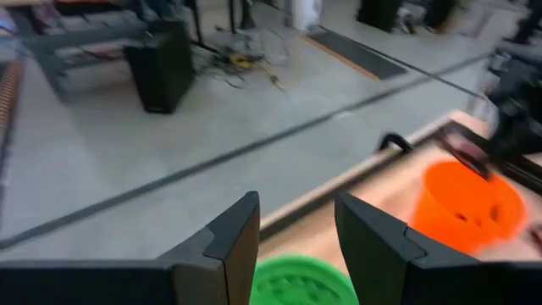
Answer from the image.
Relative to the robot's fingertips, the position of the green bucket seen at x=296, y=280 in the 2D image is lower.
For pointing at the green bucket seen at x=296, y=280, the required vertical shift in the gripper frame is down.
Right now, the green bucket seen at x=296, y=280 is 269 millimeters from the gripper tips.
